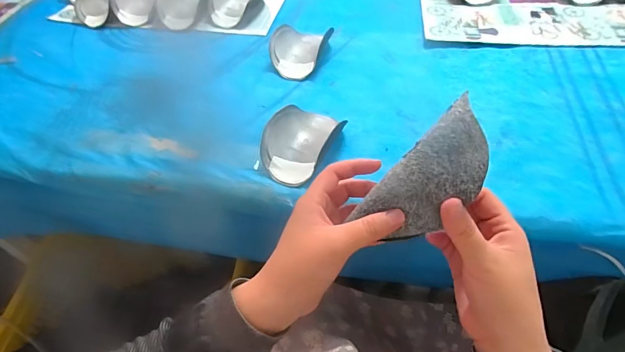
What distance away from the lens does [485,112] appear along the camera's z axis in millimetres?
572

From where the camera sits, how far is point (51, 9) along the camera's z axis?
944mm

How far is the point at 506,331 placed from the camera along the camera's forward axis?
27.9cm

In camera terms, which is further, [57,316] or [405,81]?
[57,316]

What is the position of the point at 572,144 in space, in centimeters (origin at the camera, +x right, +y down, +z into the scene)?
(36.1, -4.4, 52.5)

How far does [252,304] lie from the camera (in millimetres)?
298

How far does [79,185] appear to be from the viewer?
1.865 feet

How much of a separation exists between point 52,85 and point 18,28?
316 millimetres

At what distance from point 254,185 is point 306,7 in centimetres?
49.4

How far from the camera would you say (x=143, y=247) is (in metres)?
1.131

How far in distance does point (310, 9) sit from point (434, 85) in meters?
0.357

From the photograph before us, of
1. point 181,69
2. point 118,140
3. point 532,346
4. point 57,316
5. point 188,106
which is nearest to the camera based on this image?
point 532,346

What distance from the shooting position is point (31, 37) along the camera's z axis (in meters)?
0.850

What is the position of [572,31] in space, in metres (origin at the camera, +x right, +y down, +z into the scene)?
(0.473, -0.262, 0.687)

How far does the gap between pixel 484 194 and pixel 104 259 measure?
1040mm

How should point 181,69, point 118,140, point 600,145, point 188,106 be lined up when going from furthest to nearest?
1. point 181,69
2. point 188,106
3. point 118,140
4. point 600,145

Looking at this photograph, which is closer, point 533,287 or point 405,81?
point 533,287

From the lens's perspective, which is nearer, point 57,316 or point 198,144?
point 198,144

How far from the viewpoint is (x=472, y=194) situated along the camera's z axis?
0.901 feet

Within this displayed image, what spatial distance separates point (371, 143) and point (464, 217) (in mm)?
303

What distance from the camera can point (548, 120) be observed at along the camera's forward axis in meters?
0.555

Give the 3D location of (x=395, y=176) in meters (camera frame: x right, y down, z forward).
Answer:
(0.067, 0.000, 0.304)

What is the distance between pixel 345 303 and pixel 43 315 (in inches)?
29.84
